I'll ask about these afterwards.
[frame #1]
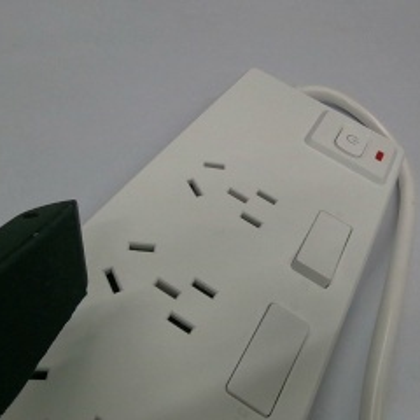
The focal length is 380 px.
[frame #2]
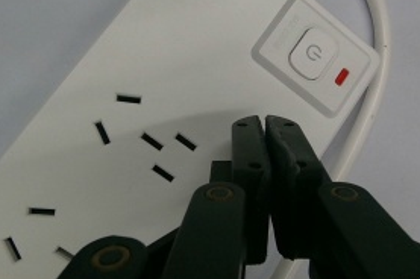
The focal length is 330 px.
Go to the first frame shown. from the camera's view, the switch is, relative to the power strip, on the right.
